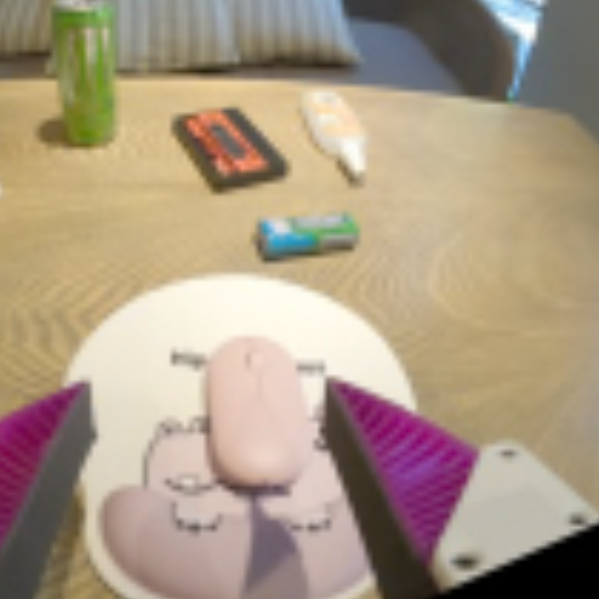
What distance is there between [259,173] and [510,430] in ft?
1.037

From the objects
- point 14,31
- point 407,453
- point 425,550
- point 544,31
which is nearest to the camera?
point 425,550

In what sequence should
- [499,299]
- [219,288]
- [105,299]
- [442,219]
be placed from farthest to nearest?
[442,219], [499,299], [219,288], [105,299]

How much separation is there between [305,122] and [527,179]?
0.949ft

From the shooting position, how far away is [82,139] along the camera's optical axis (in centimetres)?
44.3

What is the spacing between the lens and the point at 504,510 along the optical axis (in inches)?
3.43

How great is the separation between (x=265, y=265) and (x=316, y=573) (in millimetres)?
240

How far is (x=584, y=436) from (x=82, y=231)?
1.482 feet

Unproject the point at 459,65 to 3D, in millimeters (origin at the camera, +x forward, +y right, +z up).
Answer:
(1214, 466, 604)

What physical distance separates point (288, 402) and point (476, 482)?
0.204 meters

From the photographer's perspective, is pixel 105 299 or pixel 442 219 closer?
pixel 105 299

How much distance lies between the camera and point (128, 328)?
330 millimetres

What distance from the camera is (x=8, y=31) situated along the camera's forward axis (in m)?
0.955

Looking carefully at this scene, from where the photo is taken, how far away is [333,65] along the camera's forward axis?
112.8 centimetres

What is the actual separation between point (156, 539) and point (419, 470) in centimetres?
18.7

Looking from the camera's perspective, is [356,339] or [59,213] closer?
[356,339]

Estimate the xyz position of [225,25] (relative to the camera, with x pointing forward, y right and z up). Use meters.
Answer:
(1.070, -0.161, 0.657)

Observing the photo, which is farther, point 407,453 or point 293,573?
point 293,573

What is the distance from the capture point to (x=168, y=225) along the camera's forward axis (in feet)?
1.328

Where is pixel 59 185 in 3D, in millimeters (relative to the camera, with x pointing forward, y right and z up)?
(410, -217, 100)

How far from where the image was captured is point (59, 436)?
117 mm

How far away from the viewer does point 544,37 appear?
1154mm

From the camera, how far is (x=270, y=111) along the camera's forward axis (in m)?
0.553
